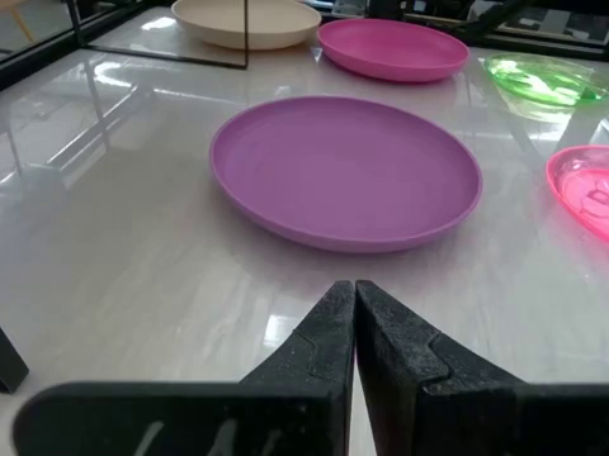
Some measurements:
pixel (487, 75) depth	0.552 m.
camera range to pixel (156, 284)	0.244 m.
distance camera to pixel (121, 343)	0.212 m.
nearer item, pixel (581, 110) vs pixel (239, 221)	Pixel (239, 221).
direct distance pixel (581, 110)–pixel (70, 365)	0.571 m.
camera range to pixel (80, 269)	0.249 m.
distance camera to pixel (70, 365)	0.202 m.
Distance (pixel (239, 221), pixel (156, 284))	0.074 m.
